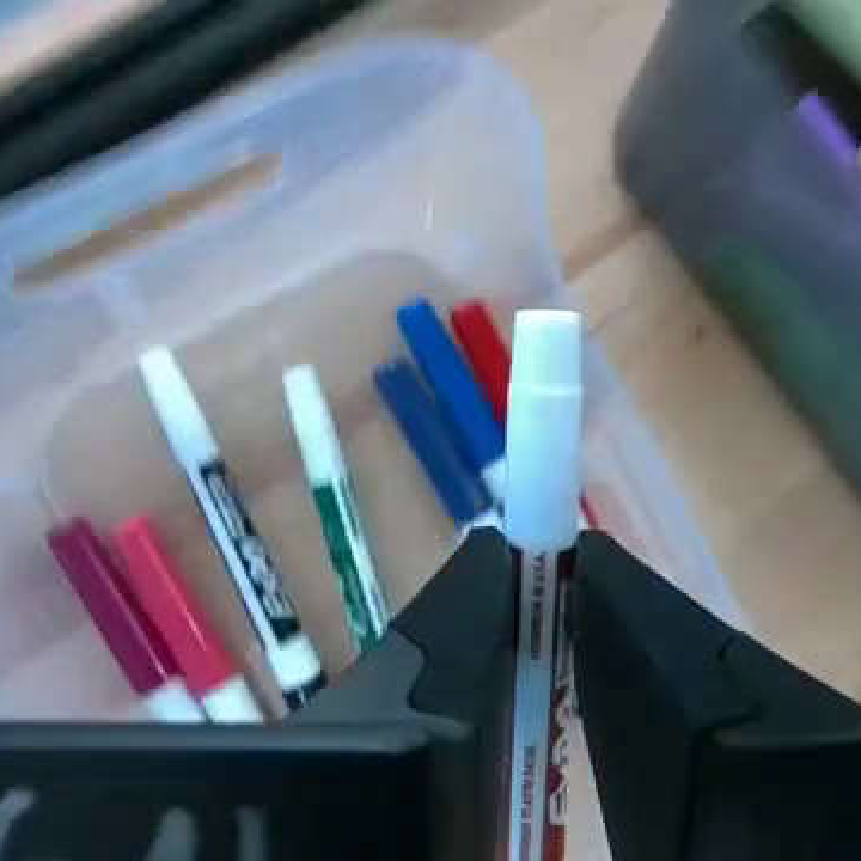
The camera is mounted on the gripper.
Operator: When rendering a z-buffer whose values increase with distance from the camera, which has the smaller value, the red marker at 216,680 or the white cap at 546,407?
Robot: the white cap
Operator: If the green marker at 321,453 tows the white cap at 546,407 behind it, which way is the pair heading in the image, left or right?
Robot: left
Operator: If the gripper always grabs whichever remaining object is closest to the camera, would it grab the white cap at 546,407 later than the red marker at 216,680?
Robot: no
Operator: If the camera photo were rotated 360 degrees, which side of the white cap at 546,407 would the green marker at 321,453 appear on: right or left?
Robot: left
